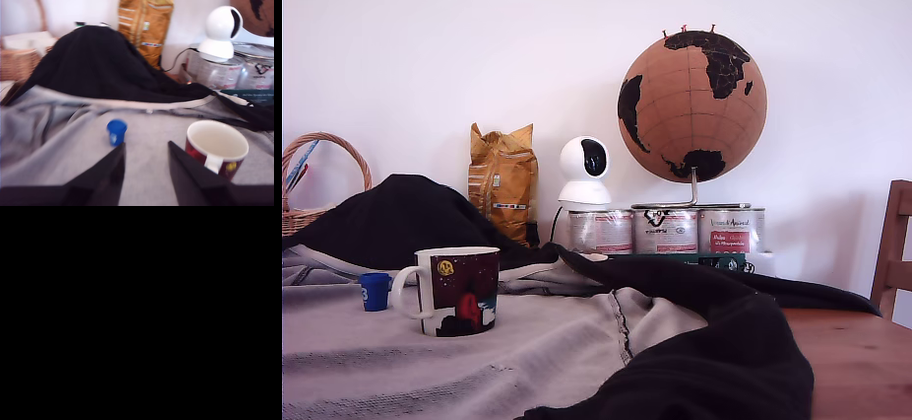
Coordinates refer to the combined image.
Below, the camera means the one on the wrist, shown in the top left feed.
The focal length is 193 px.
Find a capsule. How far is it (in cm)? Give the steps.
Pixel: (117, 131)
Opposite edges: (112, 145), (118, 119)
Size in pixels = sqrt((118 - 112)**2 + (145 - 119)**2) = 27 px
True size ~ 5.0 cm
Depth = focal length * true size / size in pixels = 193 * 5.0 / 27 = 35.7 cm
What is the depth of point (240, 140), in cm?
28.9
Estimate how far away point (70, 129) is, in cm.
37.0
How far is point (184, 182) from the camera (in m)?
0.09
